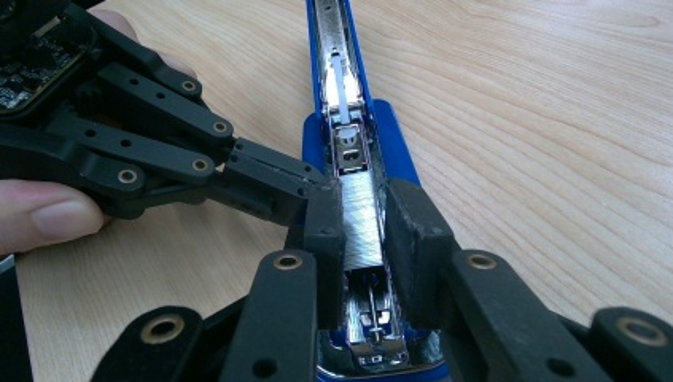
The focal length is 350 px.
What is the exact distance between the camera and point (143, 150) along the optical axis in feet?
0.367

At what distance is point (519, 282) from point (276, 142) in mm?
155

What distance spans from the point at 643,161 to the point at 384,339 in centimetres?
14.2

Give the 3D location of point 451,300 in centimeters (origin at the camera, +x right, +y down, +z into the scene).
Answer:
(2.3, 2.2, 6.8)

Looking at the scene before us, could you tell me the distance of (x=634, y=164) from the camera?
14.7cm

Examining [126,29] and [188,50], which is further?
[188,50]

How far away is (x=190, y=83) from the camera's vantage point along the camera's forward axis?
0.440 feet

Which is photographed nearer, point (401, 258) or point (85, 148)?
point (401, 258)

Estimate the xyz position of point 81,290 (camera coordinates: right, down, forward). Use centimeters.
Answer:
(-12.1, 4.7, 16.4)

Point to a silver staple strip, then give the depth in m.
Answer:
(361, 212), 0.100 m

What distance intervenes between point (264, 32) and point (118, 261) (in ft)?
0.629

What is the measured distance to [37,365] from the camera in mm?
146

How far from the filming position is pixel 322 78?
16.6 centimetres

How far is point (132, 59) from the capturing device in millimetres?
126

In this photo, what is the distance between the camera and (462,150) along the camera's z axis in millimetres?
168

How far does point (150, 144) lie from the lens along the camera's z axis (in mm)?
114

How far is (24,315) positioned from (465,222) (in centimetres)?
20.7

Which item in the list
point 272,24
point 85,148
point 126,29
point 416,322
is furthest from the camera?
point 272,24
